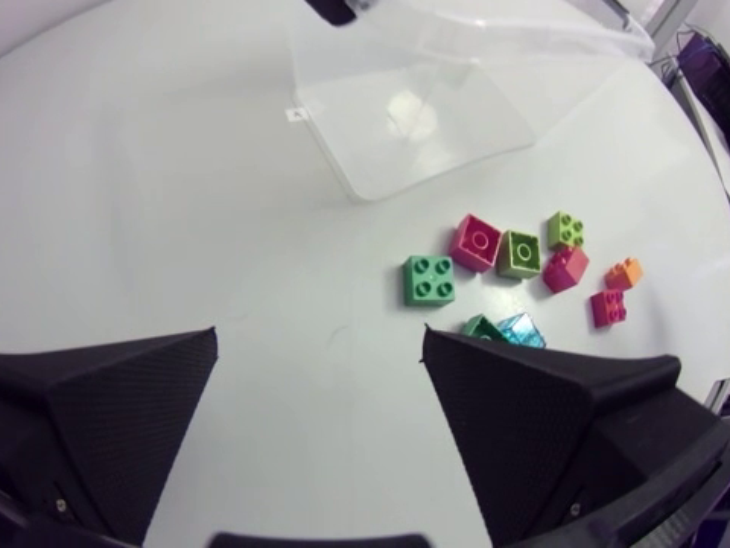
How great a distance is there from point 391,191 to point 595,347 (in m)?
0.241

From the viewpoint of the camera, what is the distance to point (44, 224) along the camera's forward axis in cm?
20.2

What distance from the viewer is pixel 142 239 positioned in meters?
0.220

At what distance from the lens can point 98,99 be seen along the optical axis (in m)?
0.245

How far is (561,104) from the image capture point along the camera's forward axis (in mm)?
238

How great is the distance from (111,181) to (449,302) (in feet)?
0.951

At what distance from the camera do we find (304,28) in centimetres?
22.4

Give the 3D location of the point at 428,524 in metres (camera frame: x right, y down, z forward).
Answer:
(0.053, 0.183, 0.202)

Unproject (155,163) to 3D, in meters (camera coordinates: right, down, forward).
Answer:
(-0.173, -0.091, 0.239)

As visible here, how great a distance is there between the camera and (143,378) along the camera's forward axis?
60 mm

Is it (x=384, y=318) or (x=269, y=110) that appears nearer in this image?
(x=384, y=318)

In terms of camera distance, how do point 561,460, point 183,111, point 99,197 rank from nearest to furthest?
point 561,460 → point 99,197 → point 183,111

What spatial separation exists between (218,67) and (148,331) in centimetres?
26.2

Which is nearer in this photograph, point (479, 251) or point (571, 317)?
point (479, 251)

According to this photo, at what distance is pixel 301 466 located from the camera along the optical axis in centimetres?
20.1

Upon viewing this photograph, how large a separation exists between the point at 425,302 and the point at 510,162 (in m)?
0.178

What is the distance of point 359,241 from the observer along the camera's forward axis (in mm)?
252

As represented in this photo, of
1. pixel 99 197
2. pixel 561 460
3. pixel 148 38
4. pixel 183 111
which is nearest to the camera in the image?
pixel 561 460

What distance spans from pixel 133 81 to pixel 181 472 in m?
0.368

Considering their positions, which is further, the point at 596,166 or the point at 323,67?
the point at 596,166

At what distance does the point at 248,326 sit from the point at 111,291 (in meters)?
0.111

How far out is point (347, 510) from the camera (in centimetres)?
19.7

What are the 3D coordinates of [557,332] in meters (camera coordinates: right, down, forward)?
(0.168, 0.053, 0.264)
